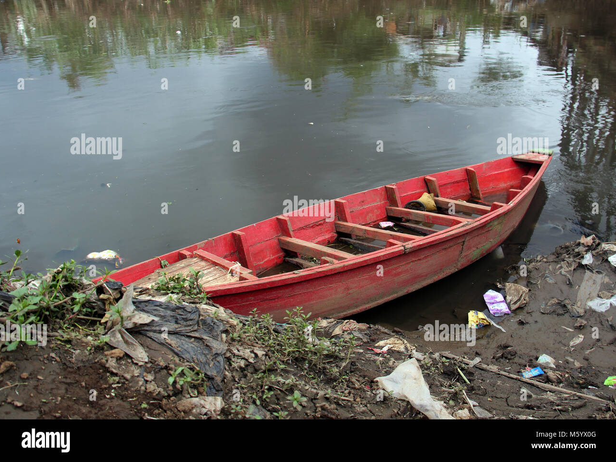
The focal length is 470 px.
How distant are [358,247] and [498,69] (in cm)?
1264

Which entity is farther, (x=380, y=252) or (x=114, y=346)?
(x=380, y=252)

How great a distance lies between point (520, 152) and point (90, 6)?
2447cm

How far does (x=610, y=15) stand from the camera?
24381mm

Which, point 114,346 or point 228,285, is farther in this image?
point 228,285

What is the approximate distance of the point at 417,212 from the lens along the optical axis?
7482 millimetres

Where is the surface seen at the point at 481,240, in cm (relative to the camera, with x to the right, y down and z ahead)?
(262, 14, 710)

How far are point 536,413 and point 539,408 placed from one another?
0.17 metres

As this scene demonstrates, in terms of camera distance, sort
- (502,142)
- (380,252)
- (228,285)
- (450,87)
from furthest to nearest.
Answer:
(450,87) → (502,142) → (380,252) → (228,285)

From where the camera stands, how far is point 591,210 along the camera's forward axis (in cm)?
879

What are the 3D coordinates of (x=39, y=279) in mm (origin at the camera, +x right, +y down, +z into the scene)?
(-2050, 370, 3603)

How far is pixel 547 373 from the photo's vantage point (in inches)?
185

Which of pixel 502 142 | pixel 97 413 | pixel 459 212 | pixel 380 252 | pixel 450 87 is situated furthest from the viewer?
pixel 450 87

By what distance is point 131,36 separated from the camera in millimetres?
20418

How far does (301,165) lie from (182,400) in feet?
25.0

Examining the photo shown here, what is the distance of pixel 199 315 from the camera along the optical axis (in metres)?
3.66

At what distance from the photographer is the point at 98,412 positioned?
2.69 meters

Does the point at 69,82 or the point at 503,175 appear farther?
the point at 69,82

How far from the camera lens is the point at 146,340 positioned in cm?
324

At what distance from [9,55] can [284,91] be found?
10.9 meters

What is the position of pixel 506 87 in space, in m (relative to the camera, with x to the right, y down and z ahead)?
(6.20, -4.50, 14.72)

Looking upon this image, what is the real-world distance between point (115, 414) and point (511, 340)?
180 inches

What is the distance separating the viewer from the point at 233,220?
328 inches
